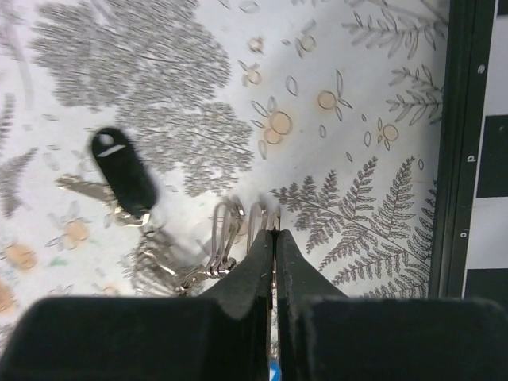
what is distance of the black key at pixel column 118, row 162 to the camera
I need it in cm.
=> Its depth is about 17.8 centimeters.
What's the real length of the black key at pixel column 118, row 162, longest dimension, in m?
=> It's about 0.048 meters long.
